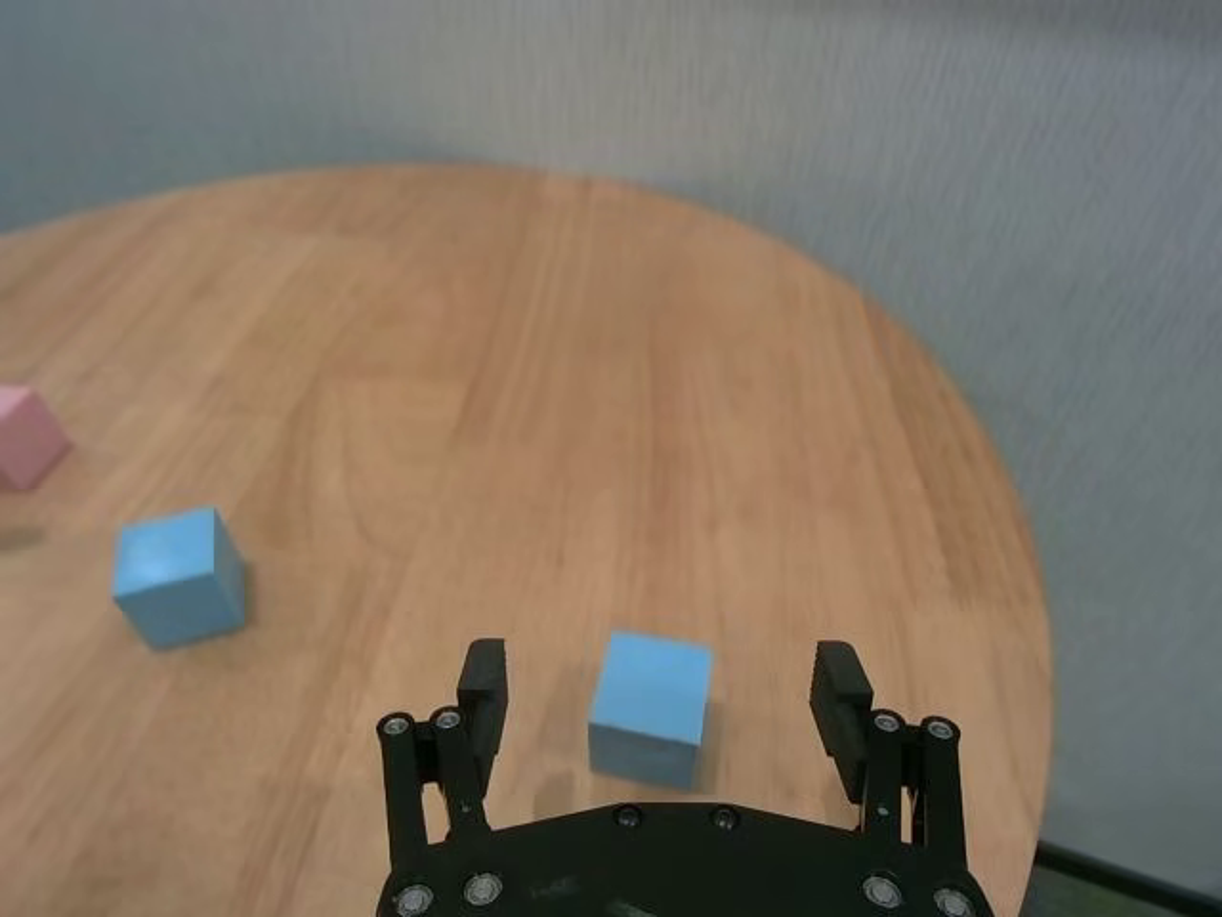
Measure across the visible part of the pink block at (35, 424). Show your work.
Actual size ≈ 3.7 cm
Edges: (35, 392), (35, 484)
Apparent size = 484 − 392 = 92 px
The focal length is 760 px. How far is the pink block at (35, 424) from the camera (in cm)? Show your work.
Distance from the camera = focal length × actual size / apparent size = 760 × 3.7 / 92 = 30.6 cm
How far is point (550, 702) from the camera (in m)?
0.24
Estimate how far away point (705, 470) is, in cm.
31.2
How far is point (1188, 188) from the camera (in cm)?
40.6
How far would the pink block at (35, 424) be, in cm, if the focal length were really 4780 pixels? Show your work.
Distance from the camera = focal length × actual size / apparent size = 4780 × 3.7 / 92 = 192.2 cm
